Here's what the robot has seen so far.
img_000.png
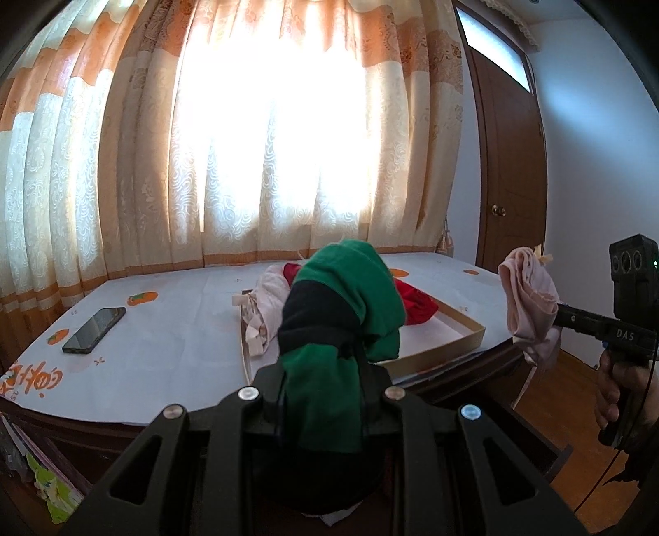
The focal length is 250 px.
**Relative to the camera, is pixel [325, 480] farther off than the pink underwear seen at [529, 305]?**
no

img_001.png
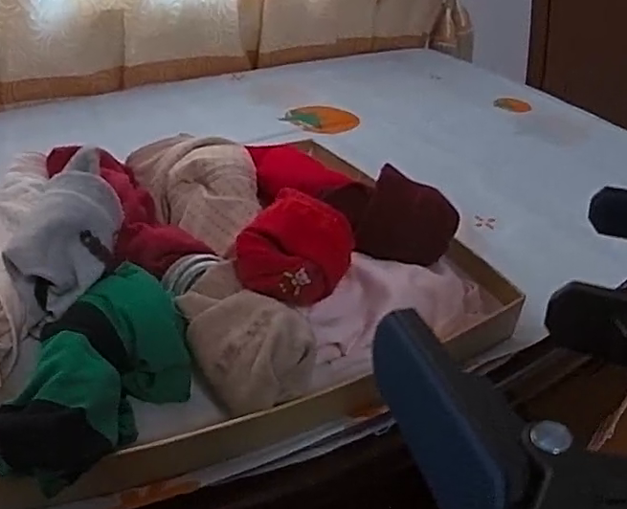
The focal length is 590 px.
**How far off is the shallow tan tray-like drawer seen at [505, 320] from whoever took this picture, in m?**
0.313 metres

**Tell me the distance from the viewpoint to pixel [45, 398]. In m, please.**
0.205 metres

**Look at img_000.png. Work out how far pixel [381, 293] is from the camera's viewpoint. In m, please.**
0.111 metres

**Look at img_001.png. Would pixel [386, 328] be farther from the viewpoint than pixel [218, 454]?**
no

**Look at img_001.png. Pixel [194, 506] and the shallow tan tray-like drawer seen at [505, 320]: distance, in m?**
0.185 metres

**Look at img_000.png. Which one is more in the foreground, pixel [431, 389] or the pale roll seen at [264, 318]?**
pixel [431, 389]

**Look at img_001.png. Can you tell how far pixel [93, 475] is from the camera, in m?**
0.214 metres

